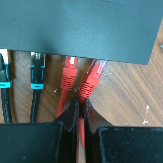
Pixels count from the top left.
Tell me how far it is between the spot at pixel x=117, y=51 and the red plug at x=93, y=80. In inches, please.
1.3 in
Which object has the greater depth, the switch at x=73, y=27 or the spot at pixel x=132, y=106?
The spot at pixel x=132, y=106
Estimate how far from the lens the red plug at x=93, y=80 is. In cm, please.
12.5 cm
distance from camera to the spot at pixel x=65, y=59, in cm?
12.3 cm
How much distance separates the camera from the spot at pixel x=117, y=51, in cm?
10.8 cm
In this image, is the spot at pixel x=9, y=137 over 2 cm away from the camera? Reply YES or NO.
YES
